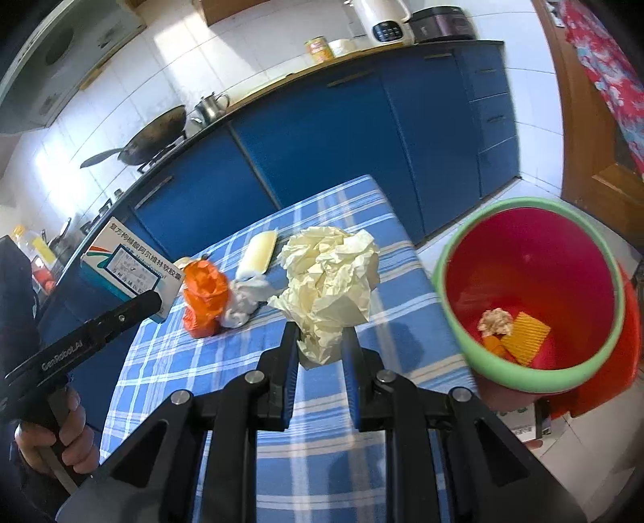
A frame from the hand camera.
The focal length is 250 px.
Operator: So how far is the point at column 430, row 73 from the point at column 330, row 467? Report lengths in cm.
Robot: 100.1 centimeters.
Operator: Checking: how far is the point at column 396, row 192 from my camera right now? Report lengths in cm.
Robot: 81.6 centimeters.
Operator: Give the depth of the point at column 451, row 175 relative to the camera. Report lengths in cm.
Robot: 84.5 centimeters.
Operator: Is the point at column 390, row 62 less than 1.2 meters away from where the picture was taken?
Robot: Yes.
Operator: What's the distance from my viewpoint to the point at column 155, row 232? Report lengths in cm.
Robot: 62.5 centimeters.
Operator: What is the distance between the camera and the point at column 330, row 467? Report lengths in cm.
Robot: 13.7 centimeters.
